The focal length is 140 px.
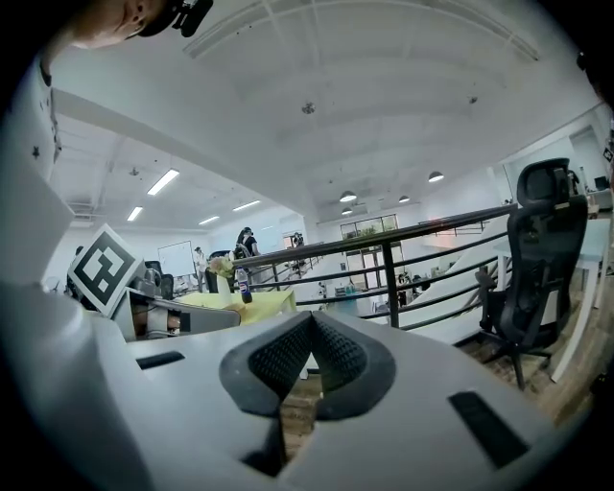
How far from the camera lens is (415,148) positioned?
11.751ft

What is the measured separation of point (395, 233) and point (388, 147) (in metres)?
4.286

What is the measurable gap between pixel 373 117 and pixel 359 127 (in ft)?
1.371

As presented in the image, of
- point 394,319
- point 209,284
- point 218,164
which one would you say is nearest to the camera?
point 394,319

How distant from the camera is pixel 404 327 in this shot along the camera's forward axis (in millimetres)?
905

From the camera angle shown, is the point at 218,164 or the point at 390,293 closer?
the point at 390,293

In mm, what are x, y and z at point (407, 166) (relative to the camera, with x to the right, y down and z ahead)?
(3699, -2882, 4585)

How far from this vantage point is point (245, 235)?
2686 mm

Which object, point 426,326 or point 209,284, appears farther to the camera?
point 209,284

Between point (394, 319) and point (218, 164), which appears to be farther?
point (218, 164)

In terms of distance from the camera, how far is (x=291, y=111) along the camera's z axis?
2.239 m

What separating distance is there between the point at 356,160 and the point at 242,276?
4.818 m

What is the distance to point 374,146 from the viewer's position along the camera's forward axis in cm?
358.5

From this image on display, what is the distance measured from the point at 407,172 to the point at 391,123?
2.965 meters

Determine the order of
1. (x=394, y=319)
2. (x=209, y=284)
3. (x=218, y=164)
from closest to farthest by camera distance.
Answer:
(x=394, y=319) < (x=209, y=284) < (x=218, y=164)

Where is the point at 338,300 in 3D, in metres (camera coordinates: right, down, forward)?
(0.202, 0.436, 1.012)

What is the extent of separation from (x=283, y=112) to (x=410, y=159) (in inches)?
179.54

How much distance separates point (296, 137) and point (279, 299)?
355.4 cm

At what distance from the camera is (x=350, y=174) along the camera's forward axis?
16.275 ft

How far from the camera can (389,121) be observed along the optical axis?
8.674ft

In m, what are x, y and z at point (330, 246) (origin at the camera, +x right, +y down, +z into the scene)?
(0.137, 0.038, 0.990)

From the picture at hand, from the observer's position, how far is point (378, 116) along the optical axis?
2524mm

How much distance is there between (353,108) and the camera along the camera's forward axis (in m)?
2.338
